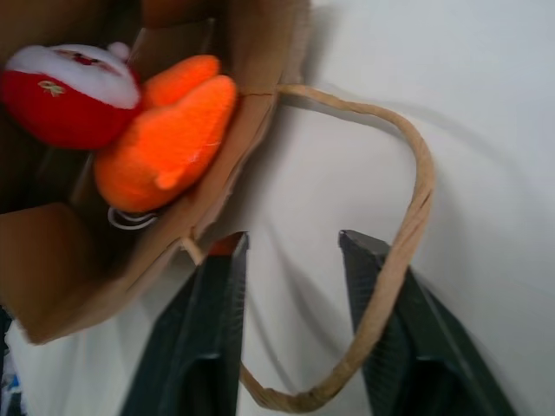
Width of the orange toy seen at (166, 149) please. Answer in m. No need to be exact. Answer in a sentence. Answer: Side to side, the width of the orange toy seen at (166, 149) is about 0.04m.
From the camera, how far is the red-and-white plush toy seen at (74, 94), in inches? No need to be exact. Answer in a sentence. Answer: The distance from the camera to the red-and-white plush toy seen at (74, 94) is 6in.
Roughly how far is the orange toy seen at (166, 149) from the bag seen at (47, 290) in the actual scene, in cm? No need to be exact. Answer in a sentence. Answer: The straight-line distance between the orange toy seen at (166, 149) and the bag seen at (47, 290) is 8cm.
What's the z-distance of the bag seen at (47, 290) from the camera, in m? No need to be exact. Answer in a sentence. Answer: Looking through the camera, the bag seen at (47, 290) is about 0.15m away.
